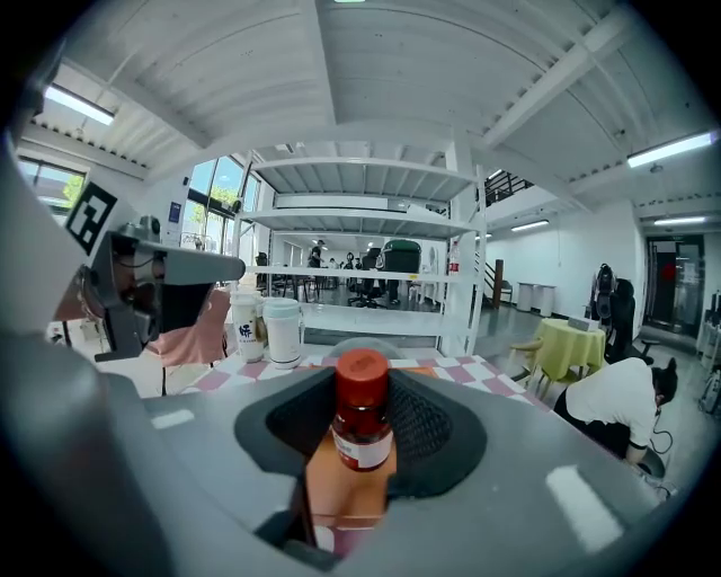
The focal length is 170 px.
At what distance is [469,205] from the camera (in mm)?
1518

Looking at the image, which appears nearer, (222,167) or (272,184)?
(272,184)

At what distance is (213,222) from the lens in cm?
394.3

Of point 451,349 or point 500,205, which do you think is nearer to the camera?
point 451,349

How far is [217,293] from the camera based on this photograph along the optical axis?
95.6 centimetres

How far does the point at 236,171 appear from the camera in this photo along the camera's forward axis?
4435 millimetres

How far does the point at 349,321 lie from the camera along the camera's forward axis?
4.371ft

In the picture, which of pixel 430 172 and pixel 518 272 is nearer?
pixel 430 172

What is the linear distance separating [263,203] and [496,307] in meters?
8.74

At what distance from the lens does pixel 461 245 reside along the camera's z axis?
58.42 inches

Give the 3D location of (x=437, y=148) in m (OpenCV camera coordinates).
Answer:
(0.888, -1.663, 1.625)

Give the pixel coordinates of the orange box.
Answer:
(338, 490)

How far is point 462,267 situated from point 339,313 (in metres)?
1.25

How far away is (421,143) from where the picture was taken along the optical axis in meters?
1.60

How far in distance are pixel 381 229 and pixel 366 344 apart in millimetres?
1217

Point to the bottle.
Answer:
[362, 415]

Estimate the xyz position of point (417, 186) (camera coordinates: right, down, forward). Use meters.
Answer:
(0.489, -0.913, 1.396)

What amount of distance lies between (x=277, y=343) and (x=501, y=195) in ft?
18.36

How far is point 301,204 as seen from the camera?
6.74 metres
